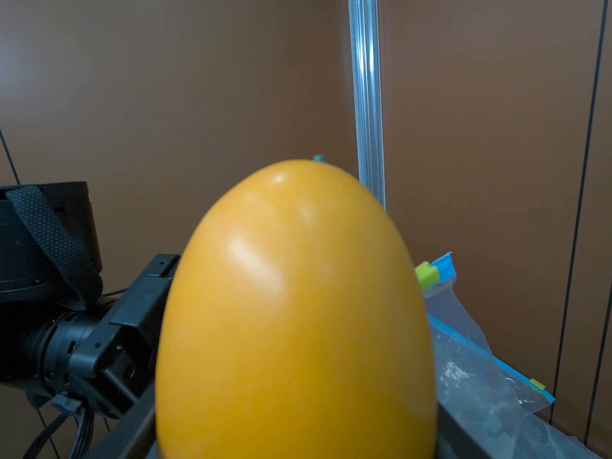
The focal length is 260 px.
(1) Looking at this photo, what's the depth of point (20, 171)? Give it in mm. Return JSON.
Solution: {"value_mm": 320}
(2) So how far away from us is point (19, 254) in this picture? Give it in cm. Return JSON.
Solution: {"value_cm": 12.9}
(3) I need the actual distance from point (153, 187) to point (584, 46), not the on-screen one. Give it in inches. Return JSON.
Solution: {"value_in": 23.8}
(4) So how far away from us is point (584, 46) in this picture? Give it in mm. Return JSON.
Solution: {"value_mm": 326}
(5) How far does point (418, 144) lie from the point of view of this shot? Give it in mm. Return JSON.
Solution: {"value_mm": 533}
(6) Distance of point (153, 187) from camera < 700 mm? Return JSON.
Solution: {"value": true}
